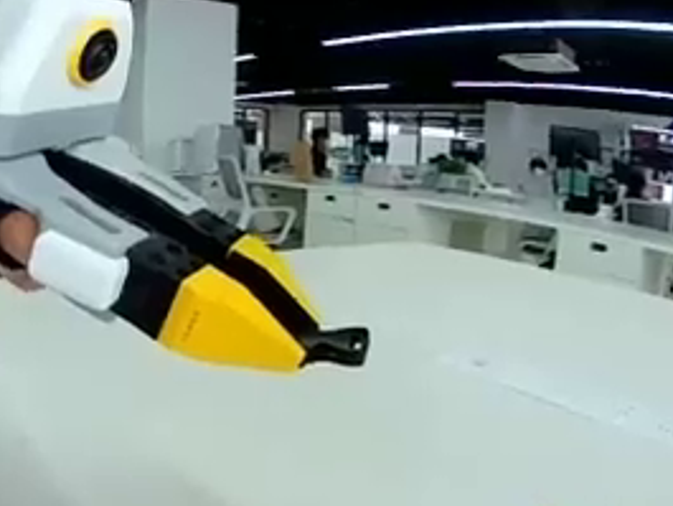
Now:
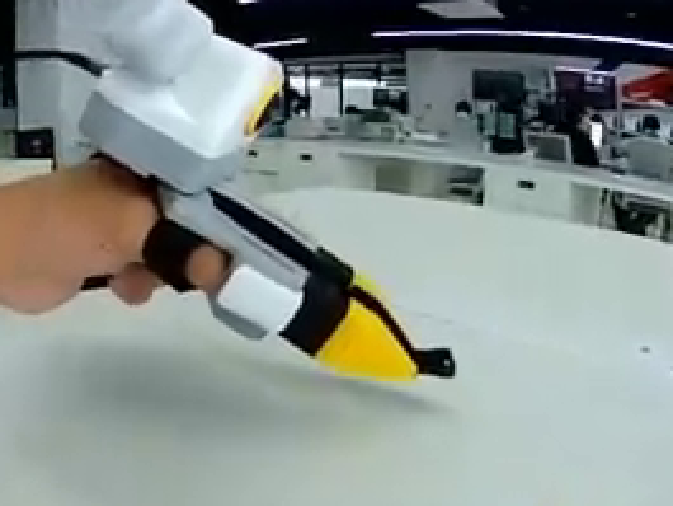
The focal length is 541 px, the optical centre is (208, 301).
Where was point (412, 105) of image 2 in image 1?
[488, 158]
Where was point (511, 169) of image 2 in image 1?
[584, 229]
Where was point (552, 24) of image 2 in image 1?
[627, 80]
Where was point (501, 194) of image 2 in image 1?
[573, 256]
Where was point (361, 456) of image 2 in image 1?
out of view
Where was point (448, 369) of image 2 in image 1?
moved
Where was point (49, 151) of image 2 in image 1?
hidden
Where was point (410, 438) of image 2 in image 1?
out of view
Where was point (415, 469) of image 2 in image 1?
out of view
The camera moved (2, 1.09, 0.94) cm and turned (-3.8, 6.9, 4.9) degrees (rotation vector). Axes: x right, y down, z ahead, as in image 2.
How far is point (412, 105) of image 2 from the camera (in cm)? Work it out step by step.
Same point in image 1: (488, 158)
Lens distortion: too large to triangulate
Depth ≈ 487.1 cm
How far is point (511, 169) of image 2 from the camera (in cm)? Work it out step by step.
Same point in image 1: (584, 229)
Lens distortion: too large to triangulate
Depth ≈ 193.0 cm
